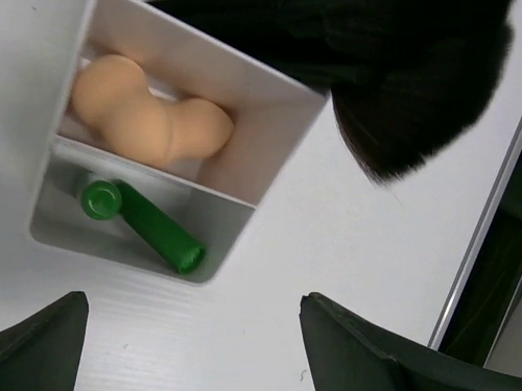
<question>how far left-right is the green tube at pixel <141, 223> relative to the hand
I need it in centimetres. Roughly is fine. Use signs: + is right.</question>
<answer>-3</answer>
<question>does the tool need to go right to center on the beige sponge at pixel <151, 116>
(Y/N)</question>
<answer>N.</answer>
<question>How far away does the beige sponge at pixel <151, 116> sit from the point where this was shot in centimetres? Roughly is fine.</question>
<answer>19</answer>
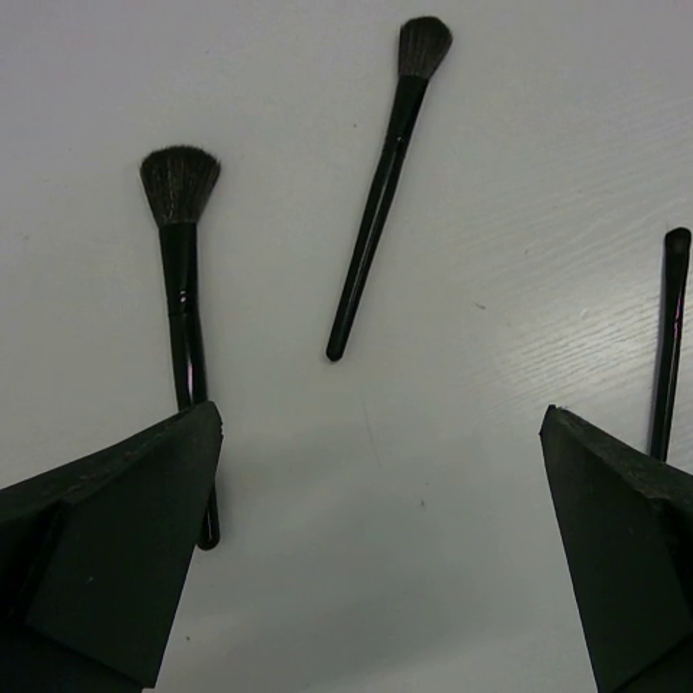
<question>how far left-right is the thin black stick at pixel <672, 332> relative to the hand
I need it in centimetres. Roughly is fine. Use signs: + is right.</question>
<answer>+13</answer>
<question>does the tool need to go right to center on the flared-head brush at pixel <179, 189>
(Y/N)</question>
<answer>N.</answer>
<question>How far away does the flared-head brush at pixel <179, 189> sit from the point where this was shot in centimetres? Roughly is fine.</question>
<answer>27</answer>
